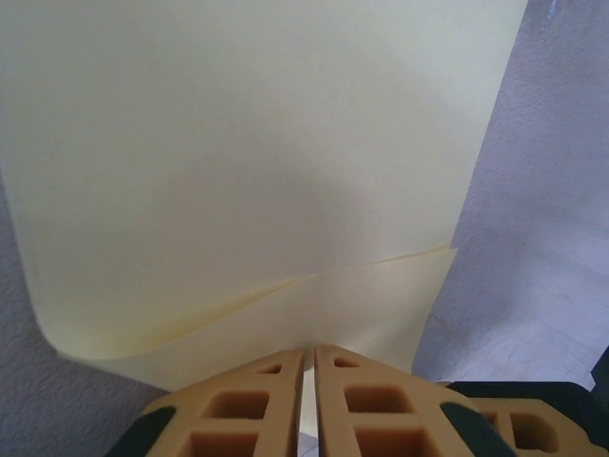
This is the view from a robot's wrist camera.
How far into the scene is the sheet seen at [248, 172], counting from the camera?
~0.064m
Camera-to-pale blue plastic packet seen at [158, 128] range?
The camera can't see the pale blue plastic packet from here.
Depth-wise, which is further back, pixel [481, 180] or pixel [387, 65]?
pixel [481, 180]
